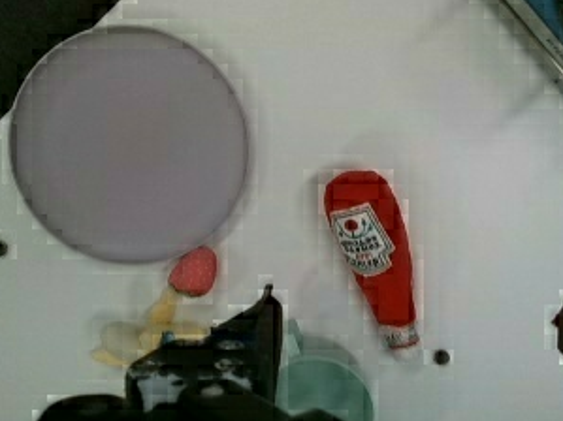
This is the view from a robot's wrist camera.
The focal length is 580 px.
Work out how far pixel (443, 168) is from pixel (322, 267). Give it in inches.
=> 6.5 in
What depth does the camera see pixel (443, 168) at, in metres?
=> 0.610 m
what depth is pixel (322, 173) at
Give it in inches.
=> 24.1 in
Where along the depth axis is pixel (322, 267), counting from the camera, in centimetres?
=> 60.7 cm
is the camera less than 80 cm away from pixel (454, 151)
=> Yes
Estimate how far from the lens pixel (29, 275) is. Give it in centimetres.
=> 61.4 cm
